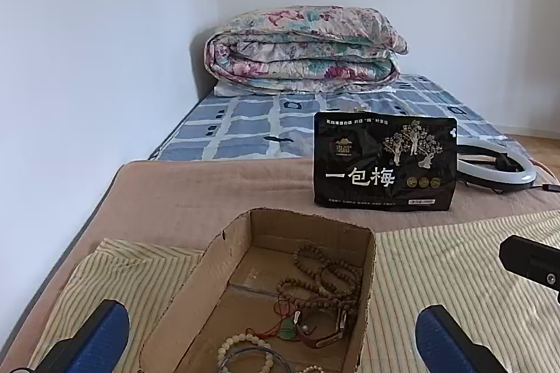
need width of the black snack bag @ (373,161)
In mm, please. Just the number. 151
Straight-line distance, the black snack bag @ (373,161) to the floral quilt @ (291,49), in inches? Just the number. 31.7
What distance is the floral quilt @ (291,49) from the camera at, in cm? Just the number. 116.4
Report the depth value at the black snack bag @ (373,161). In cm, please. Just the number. 53.1
